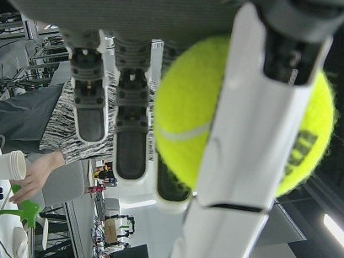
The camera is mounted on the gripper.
depth reading for the ball at pixel (188, 101) (cm): 10.0
nearer item, the point at (271, 138) vs the point at (130, 71): point at (271, 138)
the point at (243, 95) depth estimate (cm): 7.7
depth to the point at (172, 84) (cm): 10.2
